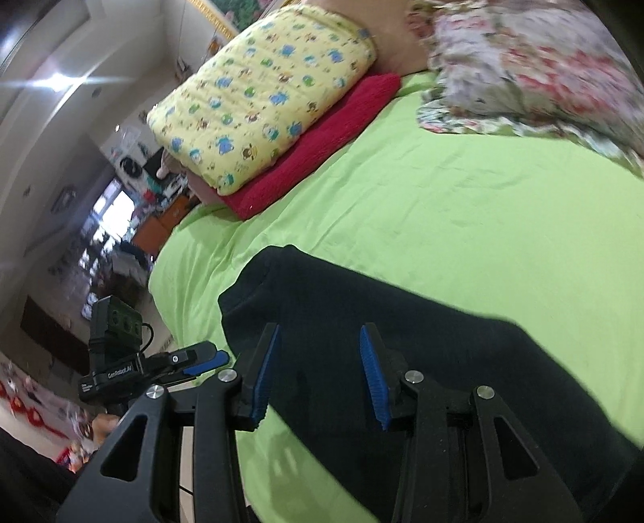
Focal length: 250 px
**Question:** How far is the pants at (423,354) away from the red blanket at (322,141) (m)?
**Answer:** 0.406 meters

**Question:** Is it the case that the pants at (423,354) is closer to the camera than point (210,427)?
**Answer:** no

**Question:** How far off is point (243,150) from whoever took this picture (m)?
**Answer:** 0.392 meters

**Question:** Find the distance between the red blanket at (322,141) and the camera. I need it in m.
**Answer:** 0.426 meters

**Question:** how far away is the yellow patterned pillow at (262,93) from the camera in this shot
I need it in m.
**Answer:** 0.388 meters

